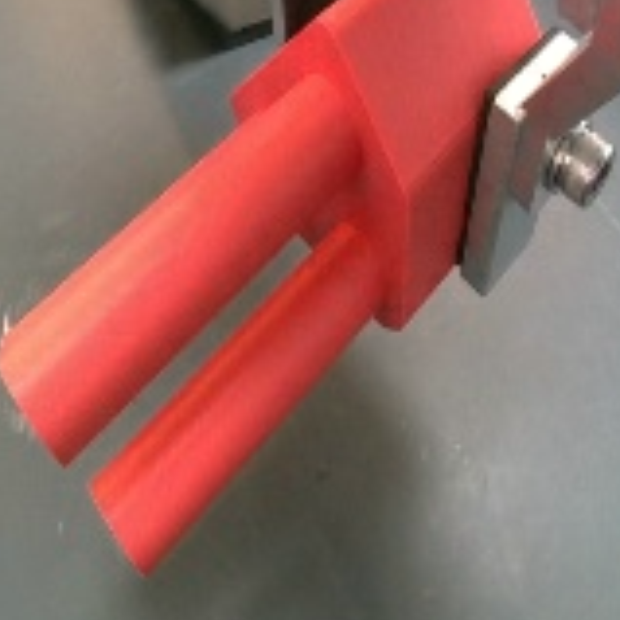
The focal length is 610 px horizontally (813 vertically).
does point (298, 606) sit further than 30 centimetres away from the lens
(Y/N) N
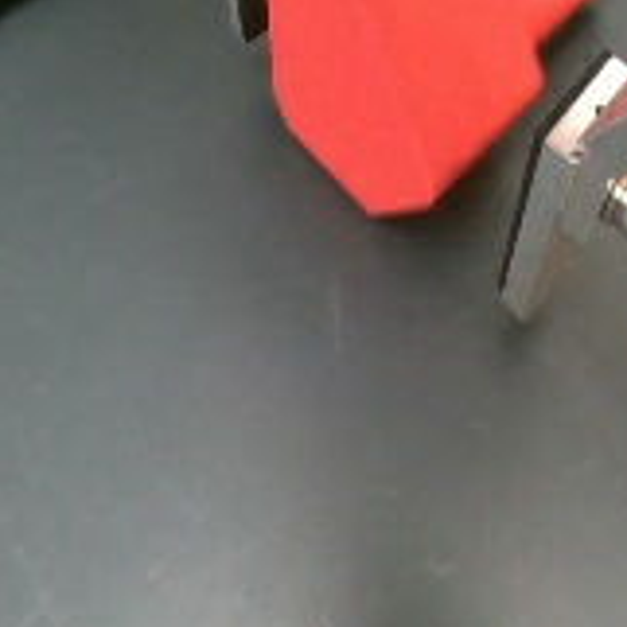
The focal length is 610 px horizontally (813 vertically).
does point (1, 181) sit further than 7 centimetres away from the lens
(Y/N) Y
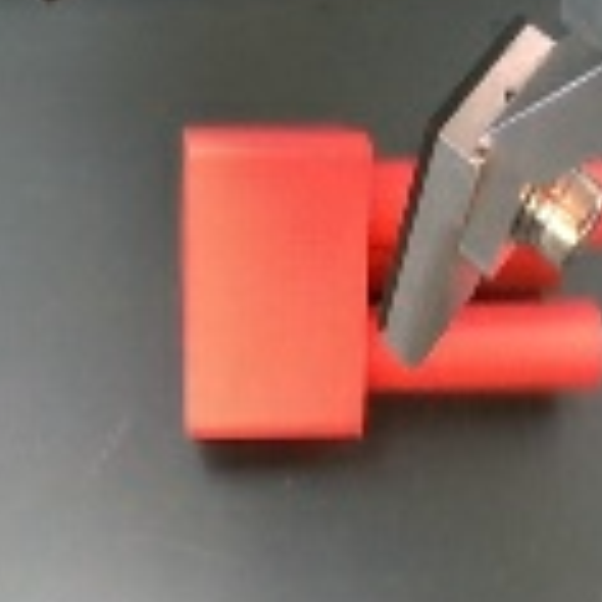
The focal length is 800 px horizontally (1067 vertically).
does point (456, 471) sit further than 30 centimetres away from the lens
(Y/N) N
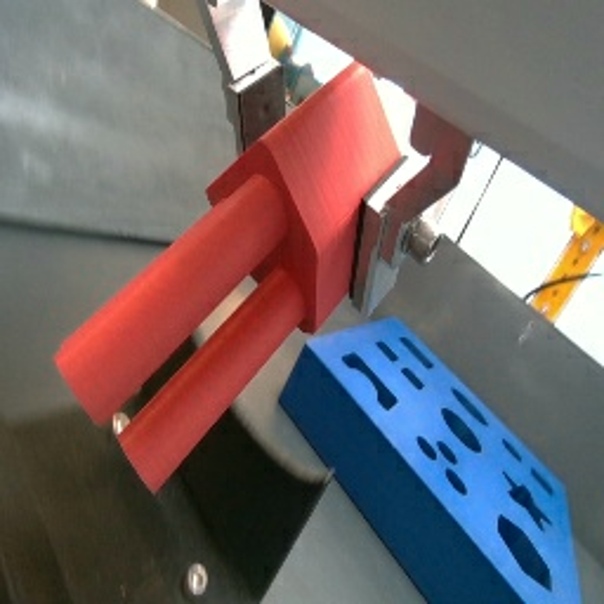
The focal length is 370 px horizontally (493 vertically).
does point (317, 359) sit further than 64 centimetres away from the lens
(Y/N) N
